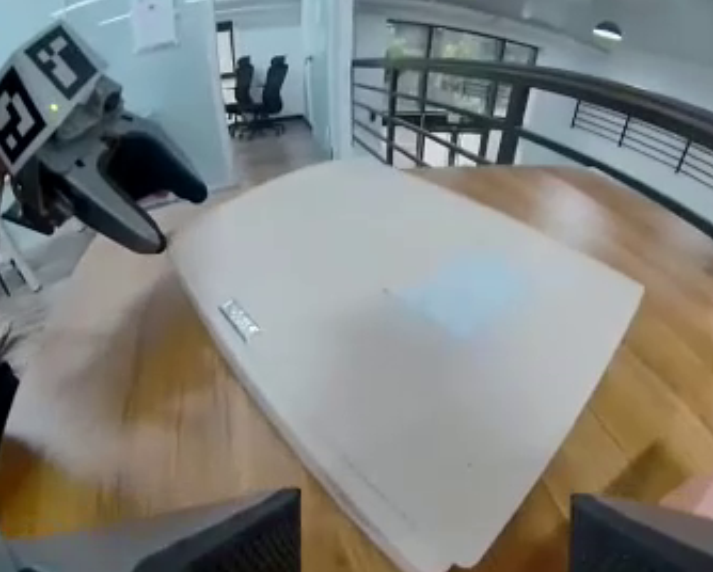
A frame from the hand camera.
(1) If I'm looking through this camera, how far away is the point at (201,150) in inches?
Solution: 104.7 inches
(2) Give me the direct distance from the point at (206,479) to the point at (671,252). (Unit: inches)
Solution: 23.6 inches
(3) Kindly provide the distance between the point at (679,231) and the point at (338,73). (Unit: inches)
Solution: 108.6 inches
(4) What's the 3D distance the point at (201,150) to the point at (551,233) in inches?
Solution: 116.9 inches
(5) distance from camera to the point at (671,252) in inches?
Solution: 13.3 inches
